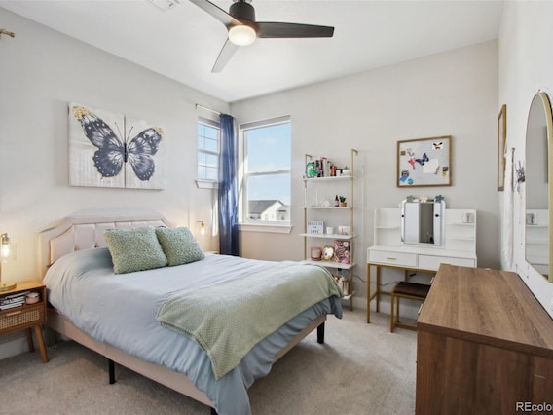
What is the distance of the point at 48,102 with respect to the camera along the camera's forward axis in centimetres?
263

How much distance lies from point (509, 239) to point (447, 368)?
148 centimetres

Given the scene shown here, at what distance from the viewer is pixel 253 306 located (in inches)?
69.5

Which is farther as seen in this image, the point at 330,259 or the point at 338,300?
the point at 330,259

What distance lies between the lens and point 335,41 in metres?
2.91

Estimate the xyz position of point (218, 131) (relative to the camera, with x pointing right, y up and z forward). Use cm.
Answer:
(-87, 115, 444)

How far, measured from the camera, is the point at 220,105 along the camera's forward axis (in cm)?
449

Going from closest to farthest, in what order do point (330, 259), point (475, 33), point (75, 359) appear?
1. point (75, 359)
2. point (475, 33)
3. point (330, 259)

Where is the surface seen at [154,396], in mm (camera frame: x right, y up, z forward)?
(-801, -1232, 1921)

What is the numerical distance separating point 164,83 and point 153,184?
1292 mm

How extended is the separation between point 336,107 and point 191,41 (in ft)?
6.14

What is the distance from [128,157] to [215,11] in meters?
2.01

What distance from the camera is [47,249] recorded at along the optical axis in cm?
255

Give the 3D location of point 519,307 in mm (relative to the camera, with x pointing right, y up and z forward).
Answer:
(1043, -429, 1311)

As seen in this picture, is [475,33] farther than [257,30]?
Yes

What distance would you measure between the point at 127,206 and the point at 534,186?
3.40m

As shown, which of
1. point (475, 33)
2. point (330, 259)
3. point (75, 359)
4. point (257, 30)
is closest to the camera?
point (257, 30)

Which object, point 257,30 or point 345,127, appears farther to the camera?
point 345,127

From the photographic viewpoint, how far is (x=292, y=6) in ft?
7.74

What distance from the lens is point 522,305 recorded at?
133 cm

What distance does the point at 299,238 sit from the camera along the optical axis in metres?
4.11

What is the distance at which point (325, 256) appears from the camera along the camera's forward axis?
375cm

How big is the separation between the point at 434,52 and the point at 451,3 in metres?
0.84
